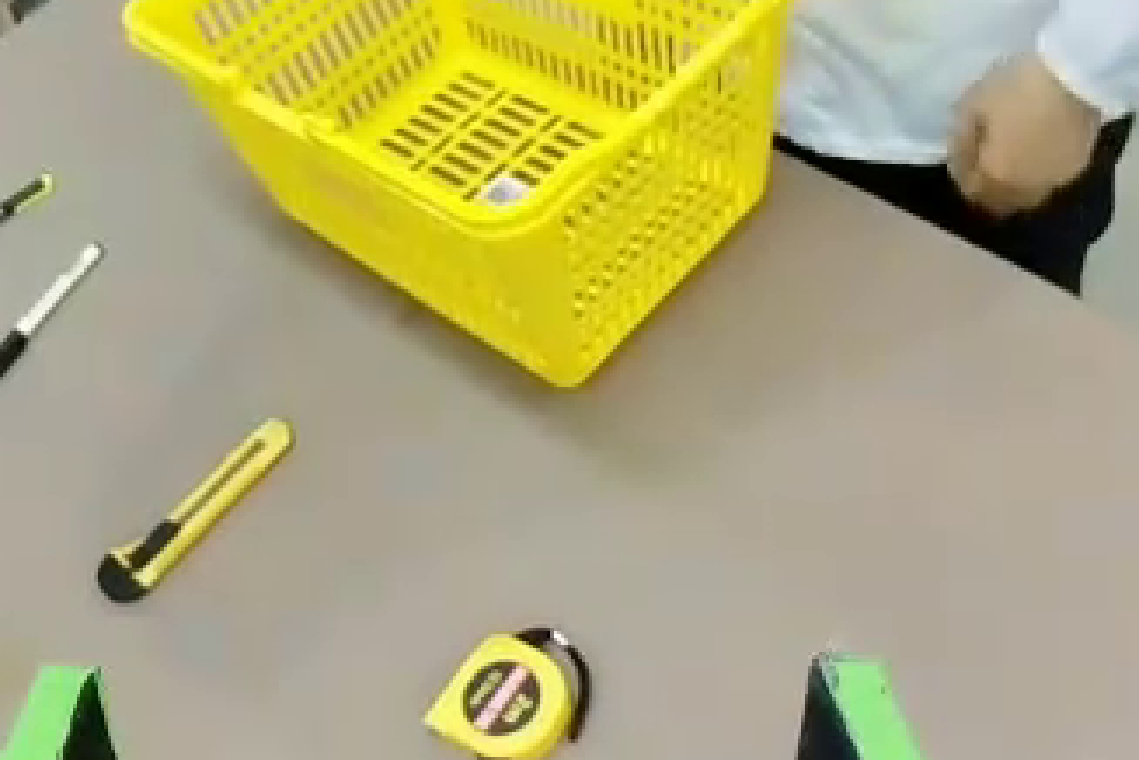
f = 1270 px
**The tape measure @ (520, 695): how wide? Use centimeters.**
6.5 centimeters

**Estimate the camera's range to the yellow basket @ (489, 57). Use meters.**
0.908 meters

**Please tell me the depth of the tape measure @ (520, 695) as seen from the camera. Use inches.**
23.1 inches

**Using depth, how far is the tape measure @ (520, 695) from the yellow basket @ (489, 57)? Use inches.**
19.2 inches

